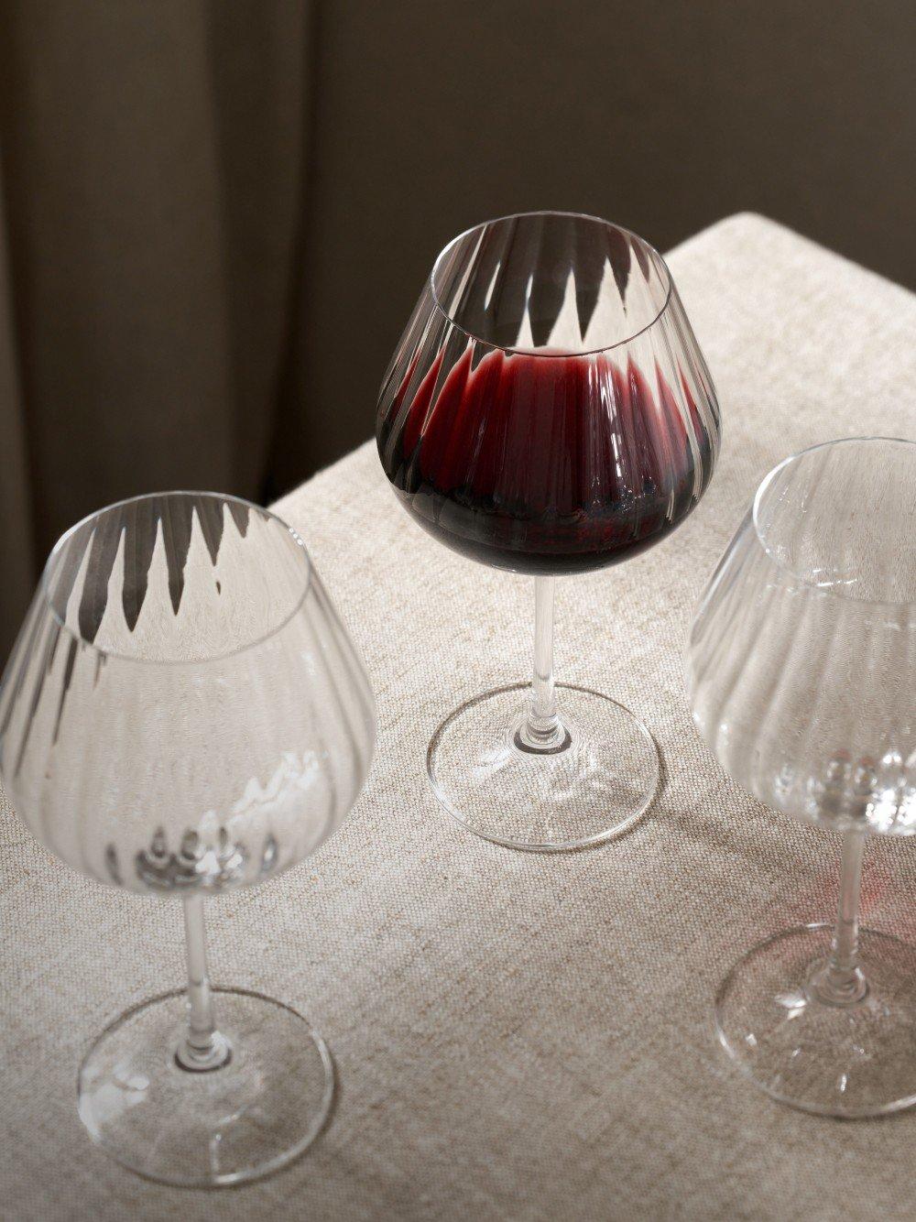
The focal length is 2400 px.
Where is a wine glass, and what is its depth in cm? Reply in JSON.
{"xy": [548, 486], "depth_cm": 77.0}
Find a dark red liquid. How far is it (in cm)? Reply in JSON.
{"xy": [546, 458], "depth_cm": 76.6}
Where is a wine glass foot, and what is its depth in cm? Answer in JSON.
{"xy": [211, 1101], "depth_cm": 72.9}
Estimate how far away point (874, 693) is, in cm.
67.3
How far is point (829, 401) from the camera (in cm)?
100.0
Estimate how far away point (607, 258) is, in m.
0.83
